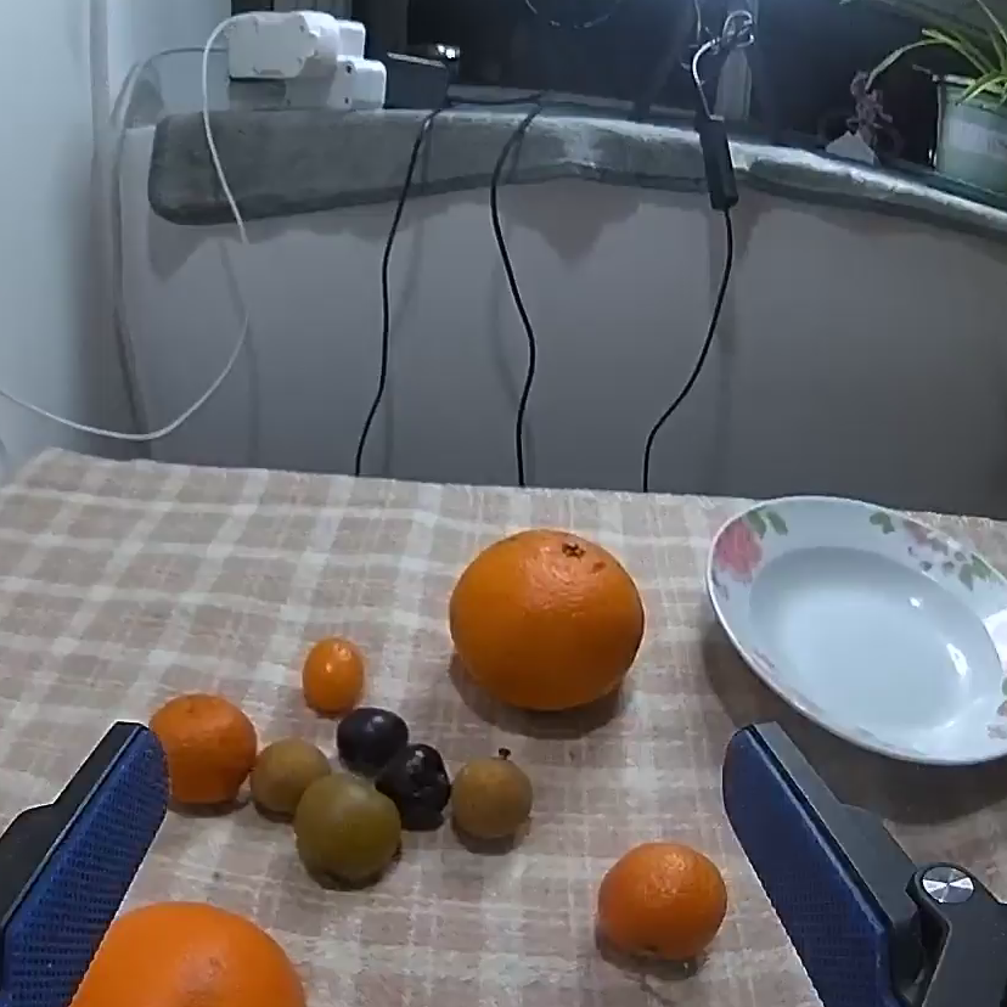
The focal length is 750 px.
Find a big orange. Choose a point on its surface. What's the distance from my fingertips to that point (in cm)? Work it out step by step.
Where the fingertips would meet: at (444, 717), depth ~ 13.1 cm
Big orange: at (544, 617), depth ~ 25.6 cm
Forward = object depth - fingertip depth = 25.6 - 13.1 = 12.5 cm
Right of the fingertips ~ 3.4 cm
Down from the fingertips ~ -0.2 cm
Total distance = sqrt(forward**2 + right**2 + down**2) = sqrt(12.5**2 + 3.4**2 + (-0.2)**2) = 13.0 cm
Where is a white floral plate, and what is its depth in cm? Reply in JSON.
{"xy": [875, 623], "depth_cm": 31.7}
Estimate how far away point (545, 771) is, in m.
0.26
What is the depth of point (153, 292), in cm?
54.7
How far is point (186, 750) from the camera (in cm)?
22.6
